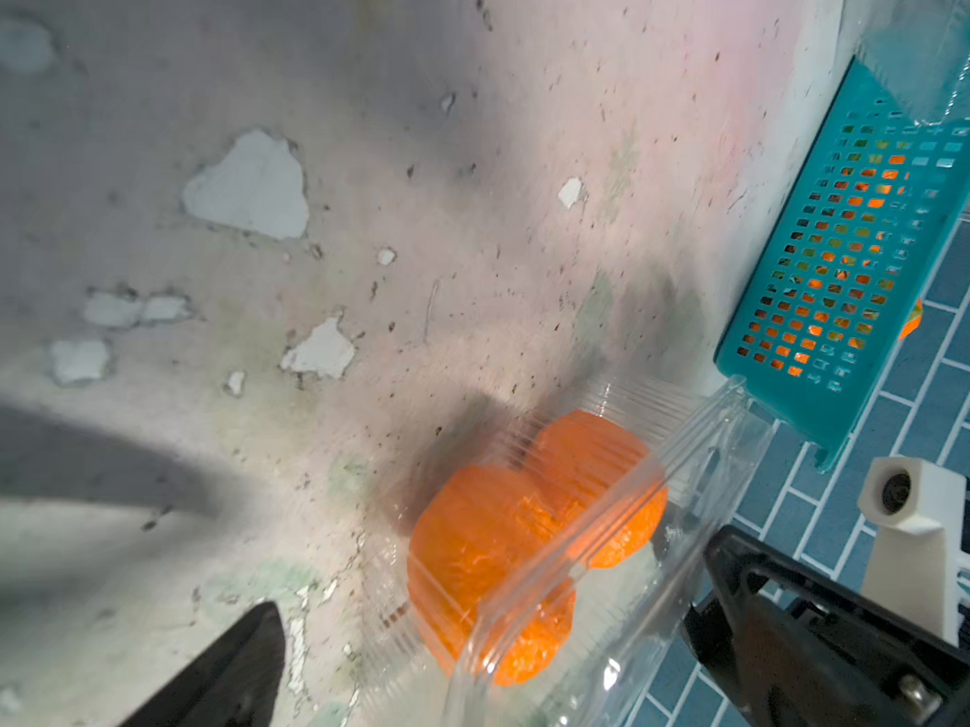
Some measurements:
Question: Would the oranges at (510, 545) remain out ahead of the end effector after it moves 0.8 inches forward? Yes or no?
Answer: Yes.

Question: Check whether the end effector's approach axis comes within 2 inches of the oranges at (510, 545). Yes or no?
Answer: Yes.

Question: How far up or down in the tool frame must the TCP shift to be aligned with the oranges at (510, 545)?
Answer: Down 1.2 inches.

